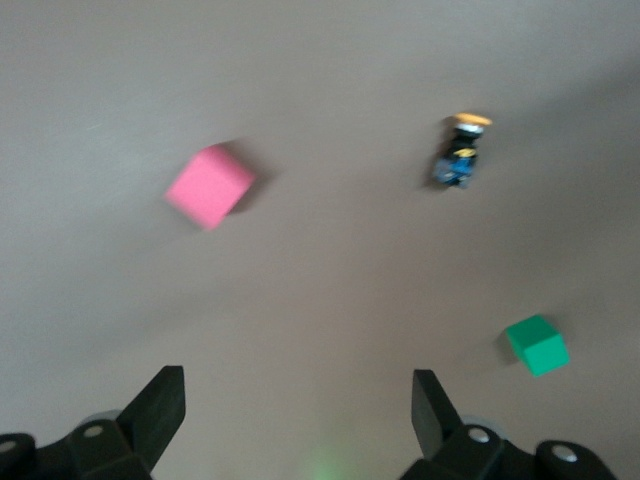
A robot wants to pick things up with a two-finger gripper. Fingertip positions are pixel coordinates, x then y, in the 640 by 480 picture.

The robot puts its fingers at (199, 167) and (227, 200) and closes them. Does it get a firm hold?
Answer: No

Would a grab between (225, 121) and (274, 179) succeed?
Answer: No

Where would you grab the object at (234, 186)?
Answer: [[183, 160], [242, 207]]

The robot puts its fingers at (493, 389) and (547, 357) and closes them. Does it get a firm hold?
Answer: No

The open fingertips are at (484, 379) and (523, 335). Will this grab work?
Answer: No

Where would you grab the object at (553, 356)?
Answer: [[517, 366], [549, 315]]

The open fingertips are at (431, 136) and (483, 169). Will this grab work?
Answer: Yes

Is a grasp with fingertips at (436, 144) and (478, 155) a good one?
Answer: Yes

